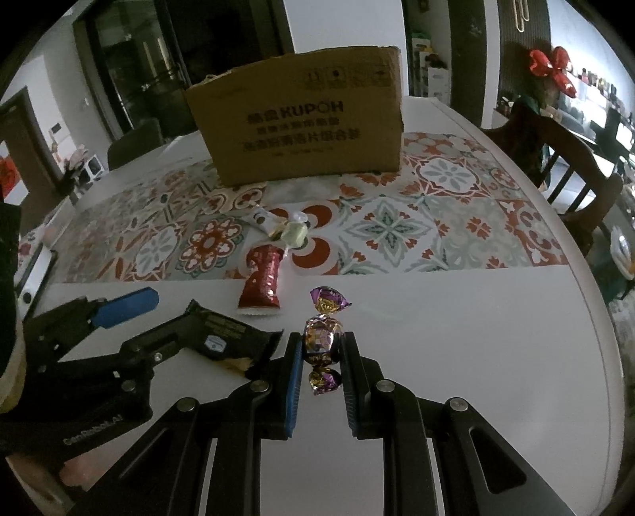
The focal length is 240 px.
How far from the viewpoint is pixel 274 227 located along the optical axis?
22.5 cm

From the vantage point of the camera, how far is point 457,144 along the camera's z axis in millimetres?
302

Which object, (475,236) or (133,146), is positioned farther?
(133,146)

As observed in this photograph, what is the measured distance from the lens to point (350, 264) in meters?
0.193

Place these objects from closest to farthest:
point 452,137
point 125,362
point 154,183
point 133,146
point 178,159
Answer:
point 125,362, point 452,137, point 154,183, point 178,159, point 133,146

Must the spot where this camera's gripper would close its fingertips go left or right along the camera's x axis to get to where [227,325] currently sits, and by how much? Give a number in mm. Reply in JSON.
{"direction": "left", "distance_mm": 69}

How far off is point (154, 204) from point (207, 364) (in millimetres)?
324

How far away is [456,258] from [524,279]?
0.068 meters

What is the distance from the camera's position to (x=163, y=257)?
240mm

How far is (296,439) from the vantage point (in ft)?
0.396

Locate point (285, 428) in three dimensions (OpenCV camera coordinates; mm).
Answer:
(-11, 47, 63)

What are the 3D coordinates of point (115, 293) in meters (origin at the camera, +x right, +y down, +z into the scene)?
(-0.255, 0.025, 0.222)

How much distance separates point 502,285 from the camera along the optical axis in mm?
157

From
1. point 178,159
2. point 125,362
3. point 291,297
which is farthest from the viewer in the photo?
point 178,159

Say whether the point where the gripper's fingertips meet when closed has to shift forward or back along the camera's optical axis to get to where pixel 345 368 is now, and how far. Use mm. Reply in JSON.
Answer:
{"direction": "back", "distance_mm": 36}

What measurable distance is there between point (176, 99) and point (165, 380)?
184.1 centimetres

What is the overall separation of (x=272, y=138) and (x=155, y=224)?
0.210 meters

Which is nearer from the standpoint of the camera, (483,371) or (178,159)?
(483,371)

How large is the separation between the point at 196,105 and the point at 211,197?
0.129 m

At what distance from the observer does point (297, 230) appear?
0.211 metres

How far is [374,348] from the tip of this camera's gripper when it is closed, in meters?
0.040

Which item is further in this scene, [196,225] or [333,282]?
[196,225]

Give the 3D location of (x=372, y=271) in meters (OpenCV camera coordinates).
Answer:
(0.039, -0.001, 0.185)

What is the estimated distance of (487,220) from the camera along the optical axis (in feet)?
0.654

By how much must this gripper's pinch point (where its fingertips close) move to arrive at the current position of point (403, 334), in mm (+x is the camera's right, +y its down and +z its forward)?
(53, 4, 23)

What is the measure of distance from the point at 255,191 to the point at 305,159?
0.241ft

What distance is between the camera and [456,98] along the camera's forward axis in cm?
218.6
